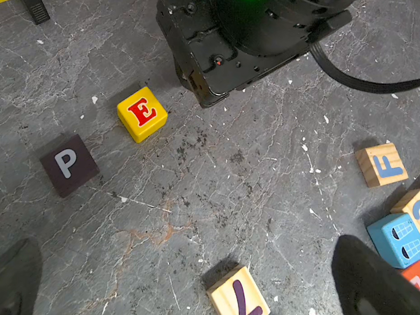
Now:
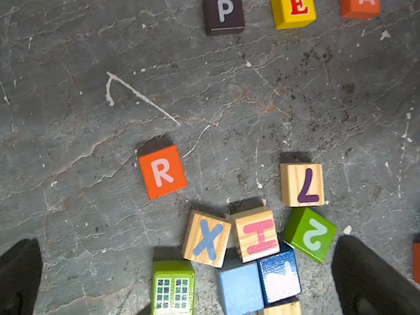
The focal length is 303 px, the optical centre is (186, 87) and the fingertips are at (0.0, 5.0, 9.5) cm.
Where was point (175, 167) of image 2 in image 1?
out of view
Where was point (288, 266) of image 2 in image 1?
out of view
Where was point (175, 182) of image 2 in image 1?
out of view
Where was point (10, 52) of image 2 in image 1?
out of view
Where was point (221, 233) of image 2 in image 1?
out of view
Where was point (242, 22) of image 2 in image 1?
[92, 164]
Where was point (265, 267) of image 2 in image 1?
out of view
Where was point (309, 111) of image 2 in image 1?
[210, 208]
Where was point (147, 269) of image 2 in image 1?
out of view
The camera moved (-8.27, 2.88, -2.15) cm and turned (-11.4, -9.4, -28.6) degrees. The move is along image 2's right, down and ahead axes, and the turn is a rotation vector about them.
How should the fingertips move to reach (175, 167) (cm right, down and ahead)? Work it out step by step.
Match in image 1: out of view, so can't triangulate
Estimated depth ≈ 22.3 cm
Right of the camera ≈ -0.8 cm
Down from the camera ≈ 5.5 cm
Offset = (right, down, depth) − fingertips = (-0.8, 5.5, 22.3) − (0.0, 5.0, 9.5) = (-0.8, 0.5, 12.8) cm
Between the fingers? no
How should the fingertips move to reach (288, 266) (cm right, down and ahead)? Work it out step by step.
Match in image 1: out of view, so can't triangulate
Estimated depth ≈ 22.5 cm
Right of the camera ≈ 7.5 cm
Down from the camera ≈ 12.5 cm
Offset = (right, down, depth) − fingertips = (7.5, 12.5, 22.5) − (0.0, 5.0, 9.5) = (7.5, 7.5, 13.0) cm
Between the fingers? no
